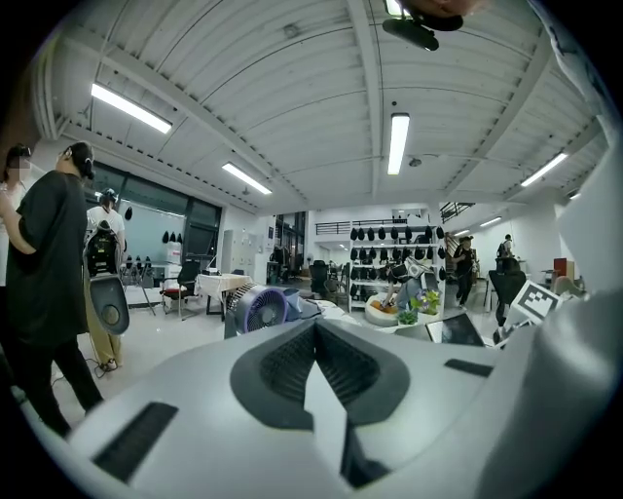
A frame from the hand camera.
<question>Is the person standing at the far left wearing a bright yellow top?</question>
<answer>No, the top is black.</answer>
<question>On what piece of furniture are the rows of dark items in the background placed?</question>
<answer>The dark items are placed on a white shelving unit.</answer>
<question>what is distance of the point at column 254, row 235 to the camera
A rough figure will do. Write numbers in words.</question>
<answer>Thirteen feet.</answer>
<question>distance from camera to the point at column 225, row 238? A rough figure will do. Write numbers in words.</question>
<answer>Twelve feet.</answer>
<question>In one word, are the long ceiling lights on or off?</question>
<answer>On</answer>
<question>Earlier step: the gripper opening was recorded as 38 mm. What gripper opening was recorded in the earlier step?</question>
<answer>38 mm</answer>
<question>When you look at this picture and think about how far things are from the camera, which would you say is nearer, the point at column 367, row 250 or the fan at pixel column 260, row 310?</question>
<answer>The fan at pixel column 260, row 310.</answer>
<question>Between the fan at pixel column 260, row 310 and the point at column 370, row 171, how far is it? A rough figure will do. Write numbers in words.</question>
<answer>Ten feet.</answer>
